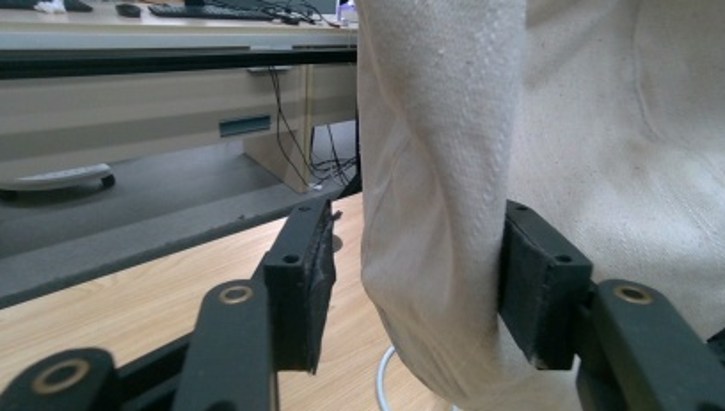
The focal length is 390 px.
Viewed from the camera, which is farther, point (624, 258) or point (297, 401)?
point (297, 401)

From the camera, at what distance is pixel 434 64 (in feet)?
0.25

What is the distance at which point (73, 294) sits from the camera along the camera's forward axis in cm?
40.5

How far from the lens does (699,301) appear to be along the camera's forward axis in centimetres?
13.6

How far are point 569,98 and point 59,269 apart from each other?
1.48 m

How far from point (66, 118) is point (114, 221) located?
18.87 inches

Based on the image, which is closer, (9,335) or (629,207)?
(629,207)

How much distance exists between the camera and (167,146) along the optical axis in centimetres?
129.6

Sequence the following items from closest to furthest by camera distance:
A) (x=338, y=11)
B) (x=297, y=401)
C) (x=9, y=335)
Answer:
(x=297, y=401) → (x=9, y=335) → (x=338, y=11)

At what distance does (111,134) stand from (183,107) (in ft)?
0.75

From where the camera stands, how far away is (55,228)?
4.464ft

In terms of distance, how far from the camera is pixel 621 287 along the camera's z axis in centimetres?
6.7

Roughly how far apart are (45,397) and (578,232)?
0.474 feet

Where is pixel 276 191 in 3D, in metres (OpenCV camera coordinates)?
(-0.391, -0.065, 1.755)

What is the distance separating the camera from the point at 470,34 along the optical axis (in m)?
0.07

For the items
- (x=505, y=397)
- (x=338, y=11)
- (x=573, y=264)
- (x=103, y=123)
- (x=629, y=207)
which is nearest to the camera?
(x=573, y=264)

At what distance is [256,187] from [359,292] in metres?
1.41

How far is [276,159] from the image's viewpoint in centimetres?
179.6

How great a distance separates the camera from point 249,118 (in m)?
1.45

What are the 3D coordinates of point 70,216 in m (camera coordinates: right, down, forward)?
(-1.095, 0.040, 1.439)

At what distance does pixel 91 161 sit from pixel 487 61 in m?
1.39

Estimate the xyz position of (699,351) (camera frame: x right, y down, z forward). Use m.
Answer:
(0.048, 0.021, 0.053)

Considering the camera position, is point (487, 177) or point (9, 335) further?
point (9, 335)
